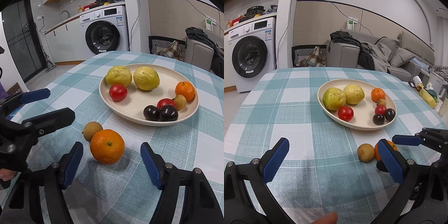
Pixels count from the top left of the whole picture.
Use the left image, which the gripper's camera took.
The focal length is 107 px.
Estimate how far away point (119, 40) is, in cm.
90.6
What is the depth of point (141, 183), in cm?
10.5
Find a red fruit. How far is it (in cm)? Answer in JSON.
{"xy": [118, 93], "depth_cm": 17.6}
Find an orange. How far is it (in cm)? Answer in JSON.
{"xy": [107, 146], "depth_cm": 10.7}
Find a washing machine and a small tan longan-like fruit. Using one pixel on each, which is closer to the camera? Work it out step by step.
Washing machine: pixel (106, 32), depth ≈ 101.8 cm
Small tan longan-like fruit: pixel (92, 130), depth ≈ 13.3 cm
Comparison: 13.3 < 101.8
Closer: small tan longan-like fruit
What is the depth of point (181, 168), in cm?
10.5
